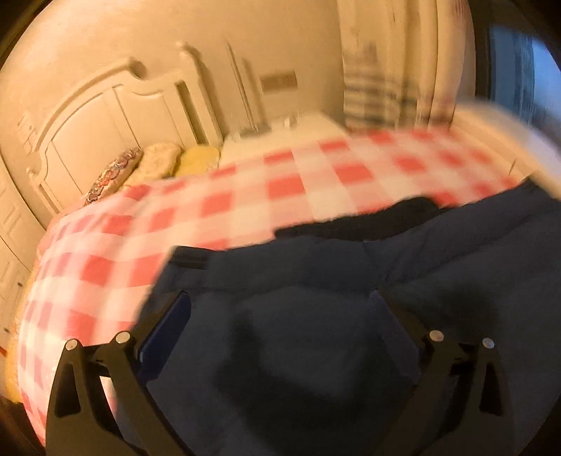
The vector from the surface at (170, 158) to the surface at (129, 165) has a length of twenty centimetres.
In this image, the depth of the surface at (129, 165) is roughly seventy-five centimetres.
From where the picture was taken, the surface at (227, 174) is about forty centimetres away.
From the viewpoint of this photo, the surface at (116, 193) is forty centimetres away.
